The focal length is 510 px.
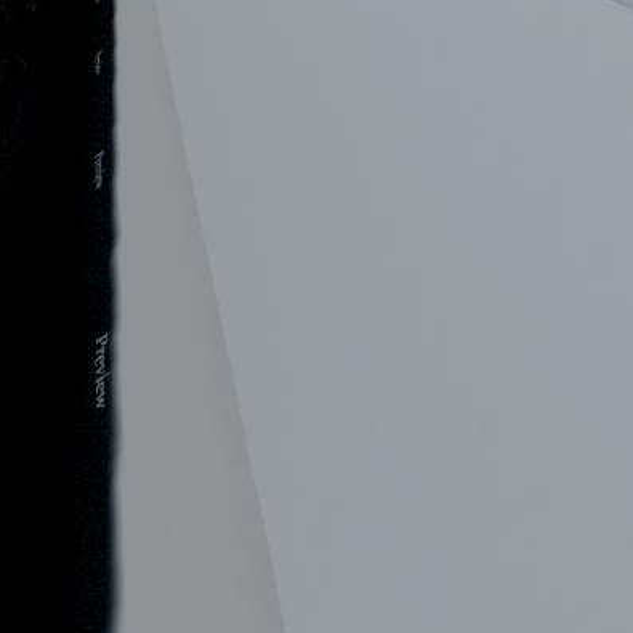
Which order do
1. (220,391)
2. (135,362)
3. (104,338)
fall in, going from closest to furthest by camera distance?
(220,391) → (135,362) → (104,338)

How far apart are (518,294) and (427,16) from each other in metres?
1.95

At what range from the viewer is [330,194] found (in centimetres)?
281

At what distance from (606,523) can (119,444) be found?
9.38 feet

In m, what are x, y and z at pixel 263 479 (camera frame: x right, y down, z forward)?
(-0.24, 0.70, 2.36)

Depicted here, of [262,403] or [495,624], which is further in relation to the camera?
[262,403]

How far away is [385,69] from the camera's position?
2995mm

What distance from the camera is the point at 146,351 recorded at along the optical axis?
375 cm

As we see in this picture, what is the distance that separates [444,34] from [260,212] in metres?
1.49

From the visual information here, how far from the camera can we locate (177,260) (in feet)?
13.1

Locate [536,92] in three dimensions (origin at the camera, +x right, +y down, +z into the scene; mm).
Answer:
(1036, -1075, 2416)

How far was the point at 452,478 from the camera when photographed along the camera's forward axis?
6.60ft

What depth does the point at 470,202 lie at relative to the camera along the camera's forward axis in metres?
2.38

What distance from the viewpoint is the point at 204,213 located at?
10.8 feet

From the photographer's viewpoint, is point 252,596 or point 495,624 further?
point 252,596

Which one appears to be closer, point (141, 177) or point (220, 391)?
point (220, 391)

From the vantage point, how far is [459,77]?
2.69 m

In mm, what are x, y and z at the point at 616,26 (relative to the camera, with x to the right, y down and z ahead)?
(1385, -1355, 2352)

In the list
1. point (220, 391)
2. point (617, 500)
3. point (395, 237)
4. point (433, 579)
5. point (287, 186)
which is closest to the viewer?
point (617, 500)

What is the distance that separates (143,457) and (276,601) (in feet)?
4.16

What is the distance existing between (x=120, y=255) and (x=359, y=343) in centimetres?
289

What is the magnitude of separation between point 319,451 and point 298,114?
2121 mm

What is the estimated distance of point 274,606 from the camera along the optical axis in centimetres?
263
